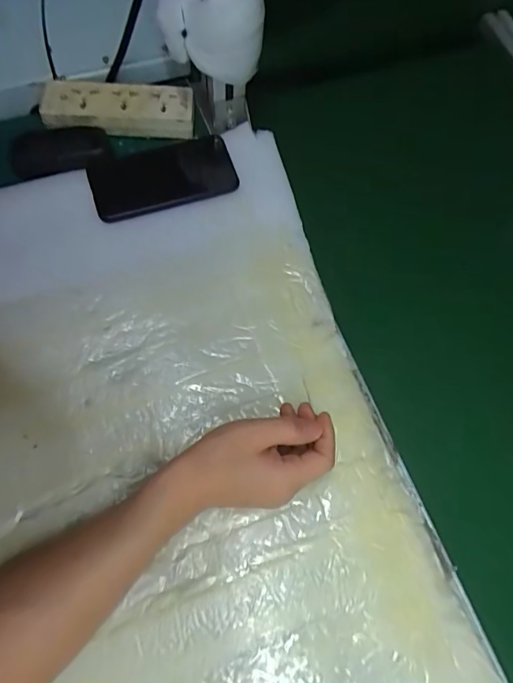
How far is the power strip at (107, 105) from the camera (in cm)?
53.3
